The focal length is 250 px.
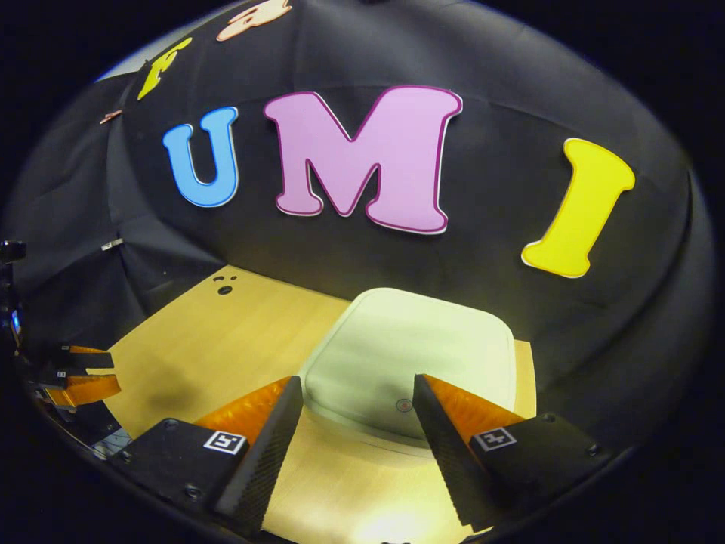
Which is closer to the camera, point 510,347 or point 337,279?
point 510,347

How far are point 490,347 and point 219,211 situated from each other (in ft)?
2.31

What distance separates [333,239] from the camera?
0.52 meters

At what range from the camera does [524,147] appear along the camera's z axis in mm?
256

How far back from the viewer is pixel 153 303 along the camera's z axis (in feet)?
2.28

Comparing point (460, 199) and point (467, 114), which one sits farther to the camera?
point (460, 199)

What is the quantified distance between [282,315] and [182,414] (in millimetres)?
402

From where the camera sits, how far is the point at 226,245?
0.71m

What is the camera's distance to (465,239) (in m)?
0.41

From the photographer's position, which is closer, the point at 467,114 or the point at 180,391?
the point at 467,114

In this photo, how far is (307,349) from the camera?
0.52 m

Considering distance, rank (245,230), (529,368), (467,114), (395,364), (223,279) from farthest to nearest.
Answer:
1. (223,279)
2. (245,230)
3. (529,368)
4. (467,114)
5. (395,364)

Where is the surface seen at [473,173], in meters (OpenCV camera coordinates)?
(0.172, -0.173, 0.321)

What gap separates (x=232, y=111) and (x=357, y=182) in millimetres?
347

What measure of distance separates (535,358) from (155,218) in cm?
142.8

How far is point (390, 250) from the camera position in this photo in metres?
0.49

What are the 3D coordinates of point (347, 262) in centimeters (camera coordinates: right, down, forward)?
(-3.5, -2.5, 55.9)

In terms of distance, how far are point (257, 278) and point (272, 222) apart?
323mm

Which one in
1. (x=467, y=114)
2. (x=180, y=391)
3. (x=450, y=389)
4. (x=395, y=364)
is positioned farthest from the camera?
(x=180, y=391)

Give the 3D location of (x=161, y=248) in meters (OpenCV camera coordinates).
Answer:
(-0.814, -0.118, 0.745)

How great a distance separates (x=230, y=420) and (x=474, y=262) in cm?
45.4

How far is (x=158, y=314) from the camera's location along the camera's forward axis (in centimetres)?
56.0

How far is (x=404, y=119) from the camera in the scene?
301 mm
